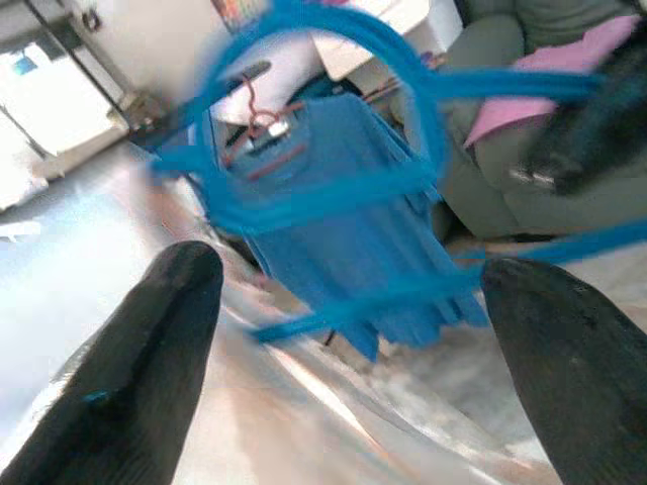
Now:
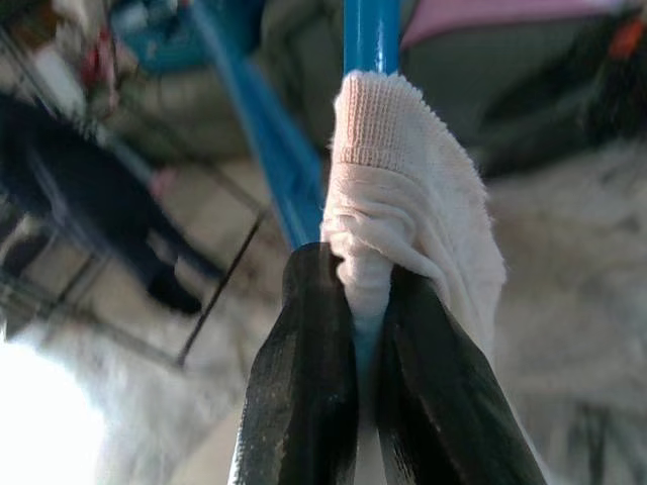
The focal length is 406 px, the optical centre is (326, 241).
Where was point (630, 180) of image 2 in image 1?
out of view
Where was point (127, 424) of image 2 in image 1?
out of view
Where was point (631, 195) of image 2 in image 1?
out of view
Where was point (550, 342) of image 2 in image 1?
out of view
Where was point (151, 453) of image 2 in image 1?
out of view
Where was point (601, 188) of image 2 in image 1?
out of view
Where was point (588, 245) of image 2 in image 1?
out of view
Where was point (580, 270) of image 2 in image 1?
out of view
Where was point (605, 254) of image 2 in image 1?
out of view
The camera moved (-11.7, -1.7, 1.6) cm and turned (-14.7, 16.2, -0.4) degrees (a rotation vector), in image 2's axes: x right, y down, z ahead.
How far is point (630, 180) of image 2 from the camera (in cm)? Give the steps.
In image 1: out of view, so can't triangulate
Depth by eye ~ 99.9 cm
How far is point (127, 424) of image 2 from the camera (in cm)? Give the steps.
In image 1: out of view, so can't triangulate
Depth by eye ~ 108.3 cm
